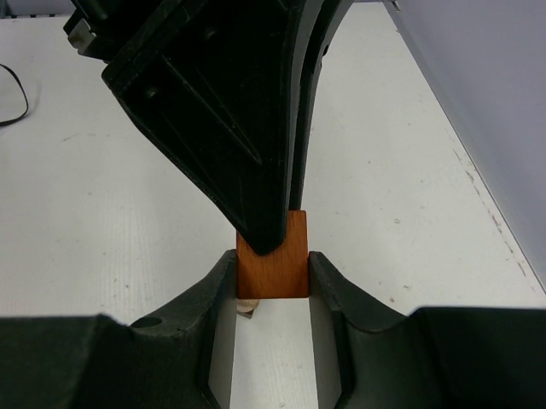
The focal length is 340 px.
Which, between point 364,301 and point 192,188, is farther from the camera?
point 192,188

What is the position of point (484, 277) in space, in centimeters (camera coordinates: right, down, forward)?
(26.5, 8.8, 43.1)

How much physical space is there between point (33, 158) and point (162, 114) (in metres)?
0.423

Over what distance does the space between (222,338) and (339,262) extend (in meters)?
0.348

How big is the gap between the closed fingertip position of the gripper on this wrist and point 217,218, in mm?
290

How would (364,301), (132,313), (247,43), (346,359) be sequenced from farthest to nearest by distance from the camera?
1. (132,313)
2. (247,43)
3. (364,301)
4. (346,359)

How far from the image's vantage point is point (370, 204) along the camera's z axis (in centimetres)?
46.2

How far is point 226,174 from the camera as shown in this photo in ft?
0.427

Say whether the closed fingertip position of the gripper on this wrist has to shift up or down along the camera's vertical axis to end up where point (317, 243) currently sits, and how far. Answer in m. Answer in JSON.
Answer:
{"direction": "down", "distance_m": 0.025}

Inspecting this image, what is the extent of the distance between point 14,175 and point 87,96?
153mm

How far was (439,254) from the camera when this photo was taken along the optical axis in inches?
17.30

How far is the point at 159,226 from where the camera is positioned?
1.361 feet

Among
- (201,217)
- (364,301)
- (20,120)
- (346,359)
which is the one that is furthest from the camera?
(20,120)

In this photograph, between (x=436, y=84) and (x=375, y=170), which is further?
(x=436, y=84)

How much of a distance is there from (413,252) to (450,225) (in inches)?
2.97

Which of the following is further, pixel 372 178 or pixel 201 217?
pixel 372 178

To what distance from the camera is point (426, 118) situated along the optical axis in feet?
1.816

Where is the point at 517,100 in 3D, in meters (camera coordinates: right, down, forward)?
(0.340, -0.157, 0.475)

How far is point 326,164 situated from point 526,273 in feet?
0.997

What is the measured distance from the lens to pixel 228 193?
13.1 cm

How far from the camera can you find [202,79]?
0.396 feet

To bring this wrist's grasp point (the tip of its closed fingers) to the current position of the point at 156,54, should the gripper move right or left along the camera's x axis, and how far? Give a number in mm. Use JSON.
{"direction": "left", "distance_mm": 41}

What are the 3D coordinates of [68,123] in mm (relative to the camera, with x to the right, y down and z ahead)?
(-299, -121, 469)

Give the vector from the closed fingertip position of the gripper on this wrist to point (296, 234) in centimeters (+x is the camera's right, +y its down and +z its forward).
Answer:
(0.8, -0.7, -0.5)

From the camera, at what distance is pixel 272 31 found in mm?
112

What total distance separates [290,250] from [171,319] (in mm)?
76

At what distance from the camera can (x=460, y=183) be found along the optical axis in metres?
0.497
